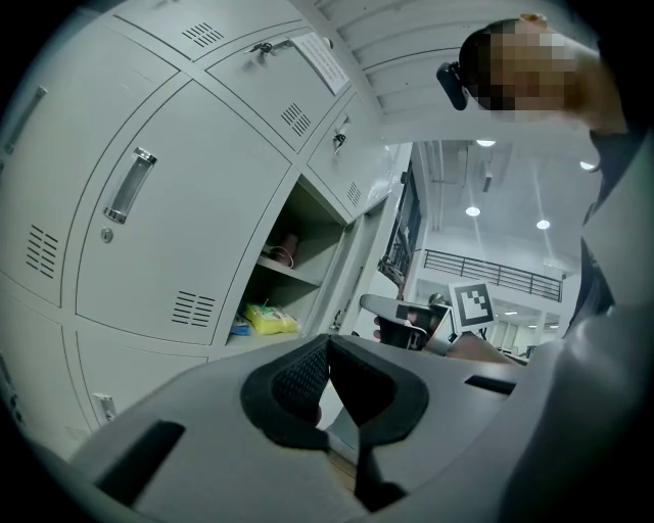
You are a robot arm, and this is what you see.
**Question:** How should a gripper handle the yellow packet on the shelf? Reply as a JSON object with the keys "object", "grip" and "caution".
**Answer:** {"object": "yellow packet", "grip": "pinch gently from the front or the sides", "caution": "it looks soft, so avoid squeezing hard, and keep clear of the shelf edges"}

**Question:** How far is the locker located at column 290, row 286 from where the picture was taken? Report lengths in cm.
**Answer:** The locker located at column 290, row 286 appears at a camera distance of 62.3 cm.

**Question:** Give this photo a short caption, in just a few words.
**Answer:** Gripper facing pale metal lockers

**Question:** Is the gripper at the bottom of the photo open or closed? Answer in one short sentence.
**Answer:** It looks closed or nearly so, with the tips of its black jaws meeting.

